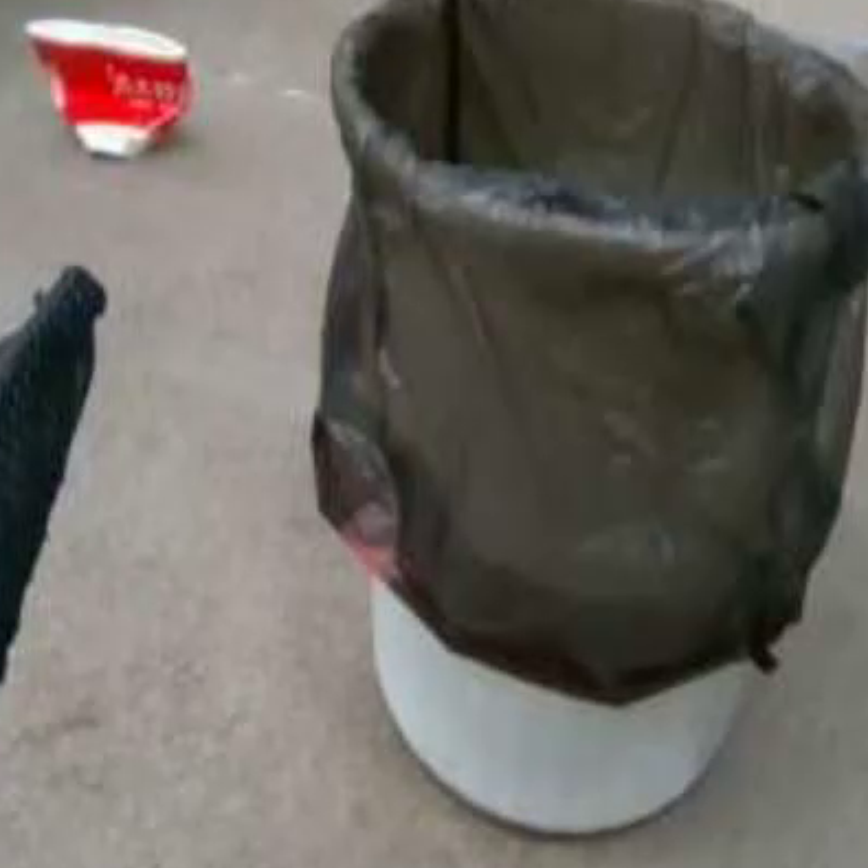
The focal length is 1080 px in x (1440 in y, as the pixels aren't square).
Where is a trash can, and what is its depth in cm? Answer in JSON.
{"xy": [605, 376], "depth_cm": 38.8}
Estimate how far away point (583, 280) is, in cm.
36.7
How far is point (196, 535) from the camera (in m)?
0.612
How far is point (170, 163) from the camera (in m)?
0.978
